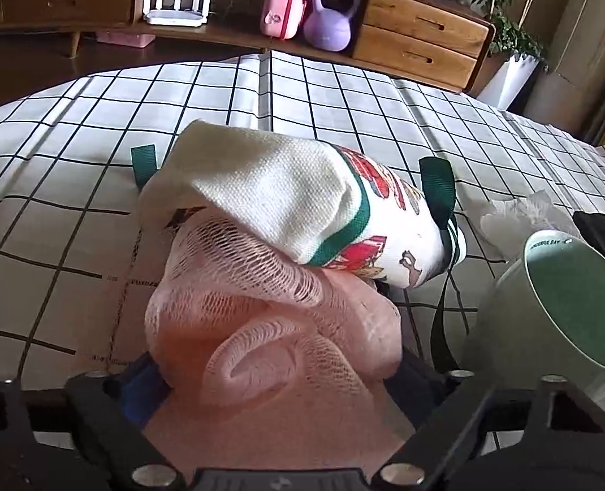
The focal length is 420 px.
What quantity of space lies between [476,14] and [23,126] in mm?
1676

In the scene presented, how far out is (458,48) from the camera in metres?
1.417

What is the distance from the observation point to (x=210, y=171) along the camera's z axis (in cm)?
10.9

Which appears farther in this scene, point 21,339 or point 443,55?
point 443,55

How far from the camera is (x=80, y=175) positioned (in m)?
0.242

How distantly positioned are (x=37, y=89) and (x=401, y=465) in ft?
5.155

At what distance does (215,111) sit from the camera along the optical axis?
0.329 m

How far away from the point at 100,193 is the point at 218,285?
164 mm

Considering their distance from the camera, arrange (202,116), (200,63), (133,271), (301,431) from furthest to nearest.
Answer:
(200,63), (202,116), (133,271), (301,431)

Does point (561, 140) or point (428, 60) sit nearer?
point (561, 140)

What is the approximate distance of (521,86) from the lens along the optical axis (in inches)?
62.17

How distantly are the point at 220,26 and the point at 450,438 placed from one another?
165.2 cm

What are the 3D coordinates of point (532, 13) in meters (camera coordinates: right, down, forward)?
(1.007, -0.996, 1.426)

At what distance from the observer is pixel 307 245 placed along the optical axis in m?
0.115

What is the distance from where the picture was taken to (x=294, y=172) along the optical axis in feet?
0.367

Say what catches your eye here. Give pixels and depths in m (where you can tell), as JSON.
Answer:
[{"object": "pink mesh pouf", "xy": [272, 326]}, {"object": "printed cloth bag", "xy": [312, 213], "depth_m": 0.114}, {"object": "green mug", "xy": [566, 314], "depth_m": 0.197}, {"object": "checked tablecloth", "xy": [1, 224], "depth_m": 0.197}]

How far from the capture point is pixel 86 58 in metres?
1.384

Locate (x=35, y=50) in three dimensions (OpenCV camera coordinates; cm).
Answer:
(-110.5, -83.1, 138.0)
